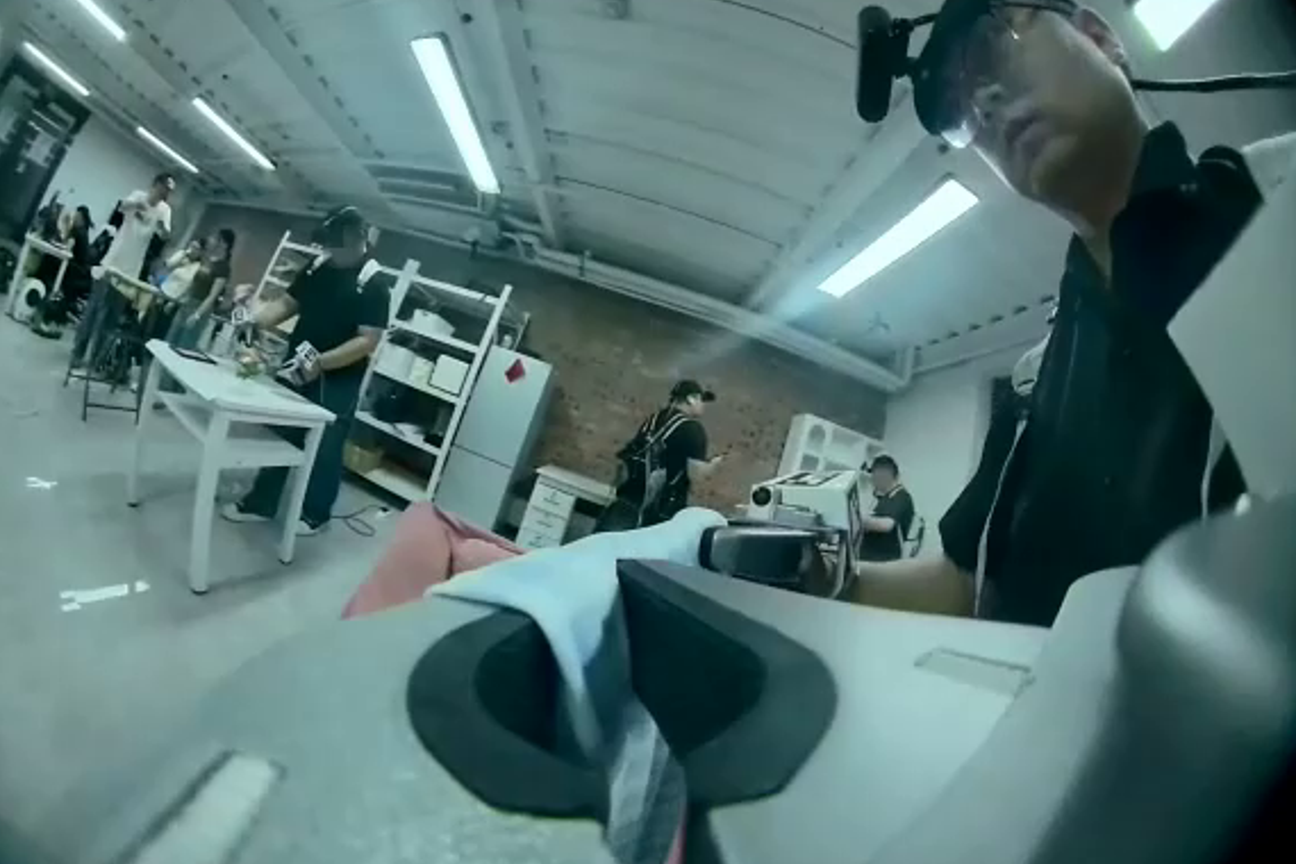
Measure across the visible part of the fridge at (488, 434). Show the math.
True size ≈ 58.5 cm
Endpoints: (460, 423), (530, 451)
Apparent size = sqrt((530 - 460)^2 + (451 - 423)^2) = 75 px
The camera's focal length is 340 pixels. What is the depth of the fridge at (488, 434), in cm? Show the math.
Depth = focal length * true size / apparent size = 340 * 58.5 / 75 = 265.2 cm
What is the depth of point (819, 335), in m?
3.043
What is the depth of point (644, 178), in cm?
217.0
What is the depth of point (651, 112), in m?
1.614
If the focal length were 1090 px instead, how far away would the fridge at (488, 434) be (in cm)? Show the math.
Depth = focal length * true size / apparent size = 1090 * 58.5 / 75 = 850.2 cm
